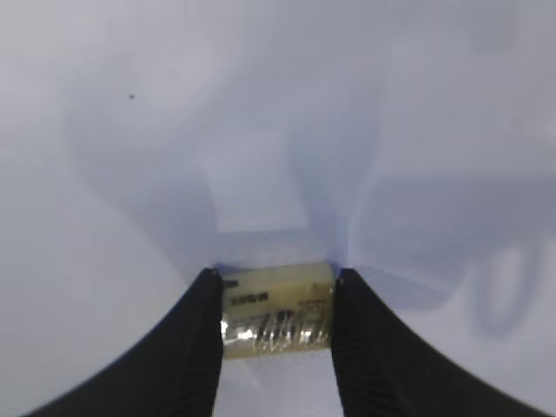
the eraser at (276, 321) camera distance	114 mm
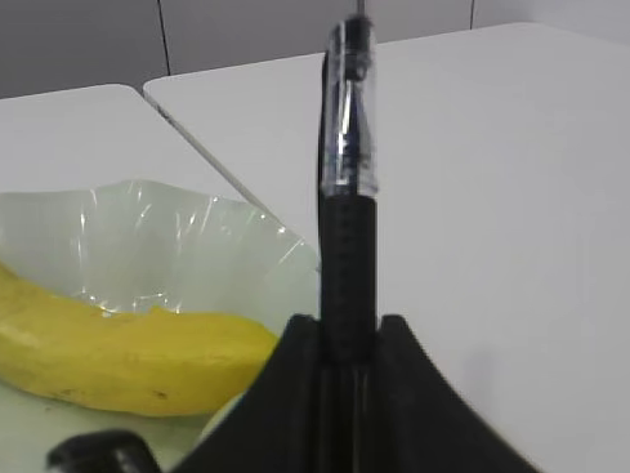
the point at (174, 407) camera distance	254 mm
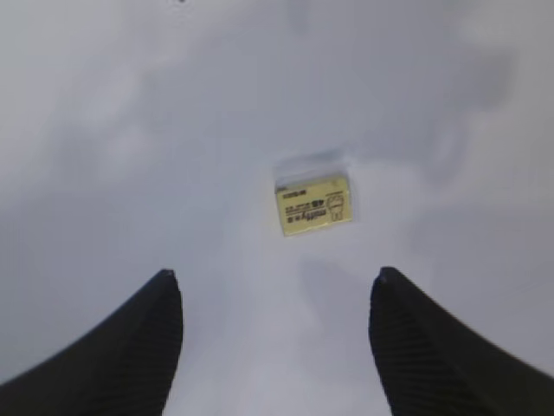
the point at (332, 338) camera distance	220 mm
